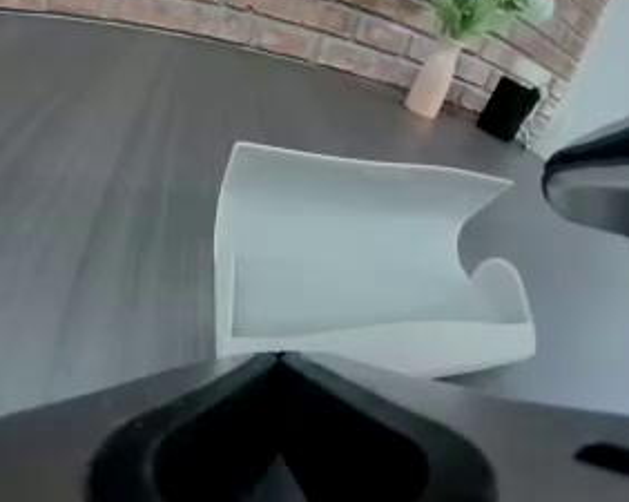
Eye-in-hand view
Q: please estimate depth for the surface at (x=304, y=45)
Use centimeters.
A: 51.4 cm
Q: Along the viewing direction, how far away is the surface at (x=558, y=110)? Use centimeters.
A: 77.7 cm
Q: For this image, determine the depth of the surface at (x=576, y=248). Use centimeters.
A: 33.8 cm
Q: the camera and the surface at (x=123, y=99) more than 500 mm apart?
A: nope
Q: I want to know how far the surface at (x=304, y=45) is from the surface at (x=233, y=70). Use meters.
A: 0.204 m
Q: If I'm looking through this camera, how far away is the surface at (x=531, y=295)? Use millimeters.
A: 238 mm
